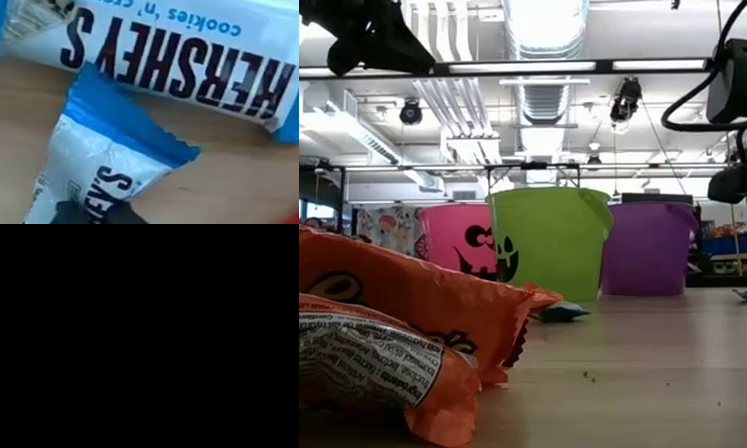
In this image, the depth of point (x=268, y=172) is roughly 12.0 cm.
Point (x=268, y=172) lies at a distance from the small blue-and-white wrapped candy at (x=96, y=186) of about 4.8 cm.
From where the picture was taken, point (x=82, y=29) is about 9.9 cm away.
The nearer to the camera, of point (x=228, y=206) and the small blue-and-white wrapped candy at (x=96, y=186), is the small blue-and-white wrapped candy at (x=96, y=186).
